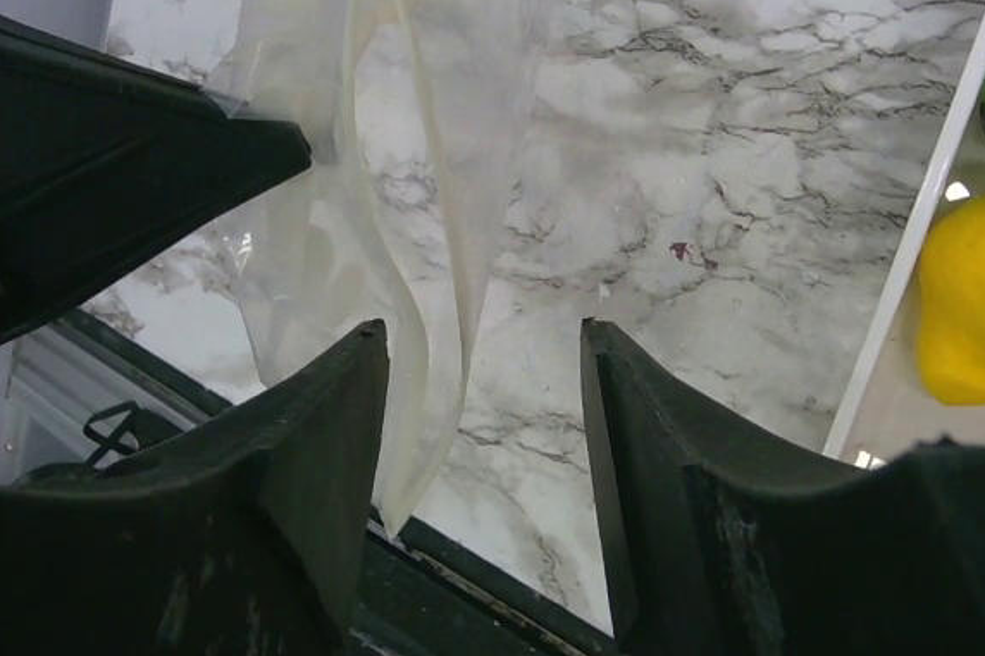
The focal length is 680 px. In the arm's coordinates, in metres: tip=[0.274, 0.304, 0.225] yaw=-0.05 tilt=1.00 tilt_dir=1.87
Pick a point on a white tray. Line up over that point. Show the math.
White tray: pixel (884, 415)
Where the gripper would land: (707, 301)
Error right in the image ~ 0.077 m
Error up in the image ~ -0.050 m
Image right, in the arm's axes = (cos(yaw), sin(yaw)) = (cos(-0.05), sin(-0.05)) = (0.999, -0.050)
Image up, in the arm's axes = (-sin(yaw), cos(yaw)) = (0.050, 0.999)
Move = error right * image right + error up * image up = 0.077 * (0.999, -0.050) + (-0.050) * (0.050, 0.999) = (0.074, -0.054) m
Target = tip + move = (0.274, 0.304) + (0.074, -0.054) = (0.348, 0.250) m
Length of the move = sqrt(0.074**2 + (-0.054)**2) = 0.092 m
Already lined up (within 0.02 m)? 0.092 >= 0.02, so no
